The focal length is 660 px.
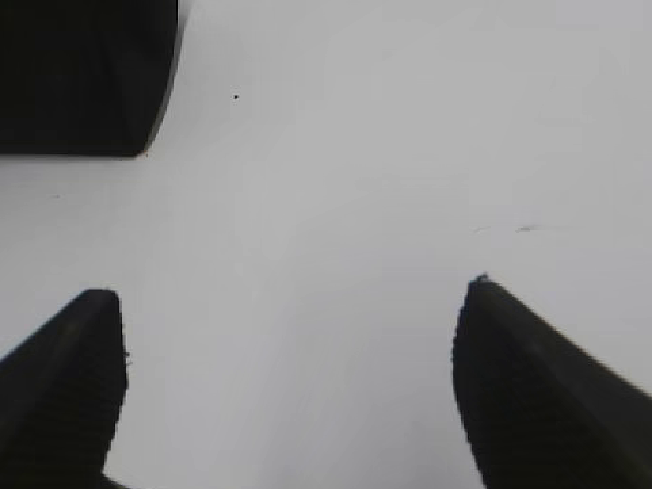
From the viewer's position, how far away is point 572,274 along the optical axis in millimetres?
388

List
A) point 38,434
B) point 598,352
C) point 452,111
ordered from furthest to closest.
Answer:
point 452,111 → point 598,352 → point 38,434

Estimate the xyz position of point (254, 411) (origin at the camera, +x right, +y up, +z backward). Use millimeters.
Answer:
(-37, -84, -343)

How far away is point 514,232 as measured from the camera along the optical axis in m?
0.403

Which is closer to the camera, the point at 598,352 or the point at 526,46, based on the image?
the point at 598,352

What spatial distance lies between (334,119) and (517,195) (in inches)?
5.10

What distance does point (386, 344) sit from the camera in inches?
14.27

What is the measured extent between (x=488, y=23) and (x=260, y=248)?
10.20 inches

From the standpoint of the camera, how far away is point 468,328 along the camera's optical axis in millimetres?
116

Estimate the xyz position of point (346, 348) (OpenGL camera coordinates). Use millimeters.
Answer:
(11, -56, -361)

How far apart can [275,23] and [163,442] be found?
0.319m

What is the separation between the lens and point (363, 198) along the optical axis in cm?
41.5

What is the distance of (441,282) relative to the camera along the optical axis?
383 millimetres

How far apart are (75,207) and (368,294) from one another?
7.47 inches

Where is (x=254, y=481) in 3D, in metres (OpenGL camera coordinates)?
(-0.034, -0.112, -0.325)

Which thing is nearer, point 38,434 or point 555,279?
point 38,434

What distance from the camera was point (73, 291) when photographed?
37.8 cm

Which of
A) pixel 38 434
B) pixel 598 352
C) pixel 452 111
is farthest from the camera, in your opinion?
pixel 452 111

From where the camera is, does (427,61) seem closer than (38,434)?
No

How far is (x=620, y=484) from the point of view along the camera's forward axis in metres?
0.070

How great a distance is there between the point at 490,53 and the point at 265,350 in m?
0.279

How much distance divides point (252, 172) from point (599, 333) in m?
0.222

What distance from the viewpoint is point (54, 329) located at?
3.89 inches
